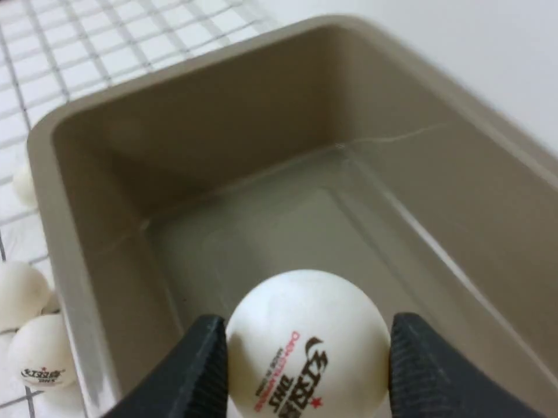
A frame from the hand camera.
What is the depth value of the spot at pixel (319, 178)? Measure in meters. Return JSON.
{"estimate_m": 0.379}
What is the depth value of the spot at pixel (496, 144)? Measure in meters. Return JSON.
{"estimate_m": 0.256}
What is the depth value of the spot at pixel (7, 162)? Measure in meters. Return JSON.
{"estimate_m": 0.436}
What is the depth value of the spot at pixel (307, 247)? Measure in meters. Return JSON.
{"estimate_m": 0.341}
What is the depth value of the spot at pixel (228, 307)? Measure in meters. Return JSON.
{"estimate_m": 0.312}
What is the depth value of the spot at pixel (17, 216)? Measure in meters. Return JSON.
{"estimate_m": 0.389}
